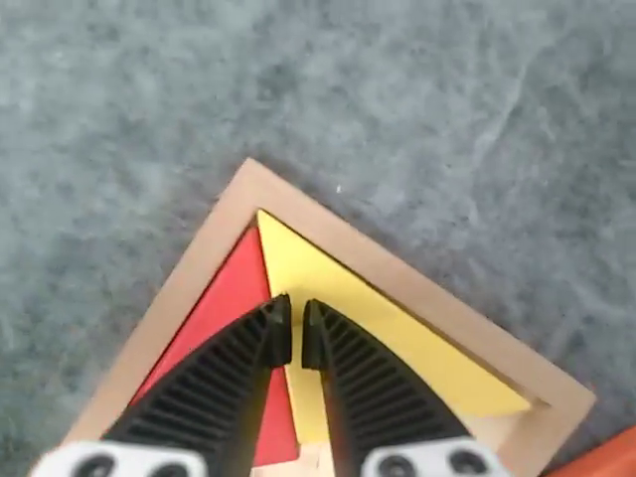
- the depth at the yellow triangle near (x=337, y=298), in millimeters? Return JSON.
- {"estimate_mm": 125}
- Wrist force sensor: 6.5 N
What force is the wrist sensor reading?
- 6.5 N
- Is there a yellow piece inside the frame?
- Yes, there is a yellow piece inside the frame.
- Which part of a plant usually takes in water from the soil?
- The roots
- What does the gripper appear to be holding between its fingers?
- Nothing that can be seen
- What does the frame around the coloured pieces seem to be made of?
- Wood
